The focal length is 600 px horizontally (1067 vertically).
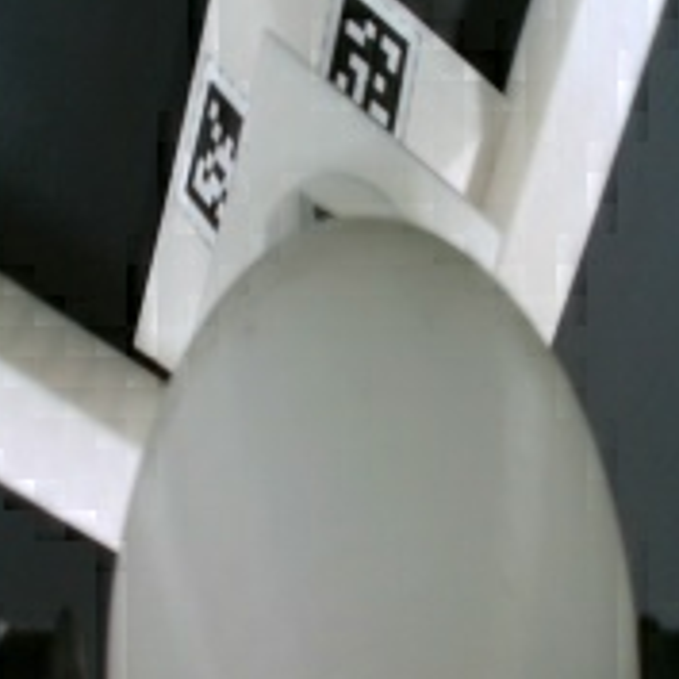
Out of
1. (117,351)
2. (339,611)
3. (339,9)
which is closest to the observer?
(339,611)

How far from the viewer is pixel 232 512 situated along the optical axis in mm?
66

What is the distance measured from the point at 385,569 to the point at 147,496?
0.028 meters

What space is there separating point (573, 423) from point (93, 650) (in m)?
0.196

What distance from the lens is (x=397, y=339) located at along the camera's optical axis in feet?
0.221

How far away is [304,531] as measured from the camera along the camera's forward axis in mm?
65

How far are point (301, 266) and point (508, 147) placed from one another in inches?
4.87

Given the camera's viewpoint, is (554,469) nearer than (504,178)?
Yes

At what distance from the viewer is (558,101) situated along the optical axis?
163mm

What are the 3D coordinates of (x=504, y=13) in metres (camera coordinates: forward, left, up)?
(0.187, -0.050, 0.056)

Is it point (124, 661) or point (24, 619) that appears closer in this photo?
point (124, 661)

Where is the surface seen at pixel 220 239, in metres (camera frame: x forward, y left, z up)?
(0.128, 0.025, 0.012)

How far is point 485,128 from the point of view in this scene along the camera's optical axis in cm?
18.1

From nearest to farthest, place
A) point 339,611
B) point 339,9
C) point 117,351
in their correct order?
point 339,611, point 339,9, point 117,351

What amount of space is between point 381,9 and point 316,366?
120 mm

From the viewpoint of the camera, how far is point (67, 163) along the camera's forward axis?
184mm

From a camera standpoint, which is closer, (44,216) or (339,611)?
(339,611)

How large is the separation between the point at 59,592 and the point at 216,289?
0.404 ft

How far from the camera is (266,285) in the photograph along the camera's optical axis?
71 mm

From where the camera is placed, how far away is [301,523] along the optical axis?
65 mm

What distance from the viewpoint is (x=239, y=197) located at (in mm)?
126

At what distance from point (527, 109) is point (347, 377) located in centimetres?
12.5

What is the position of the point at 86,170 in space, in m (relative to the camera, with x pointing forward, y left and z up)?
(0.184, 0.078, 0.029)
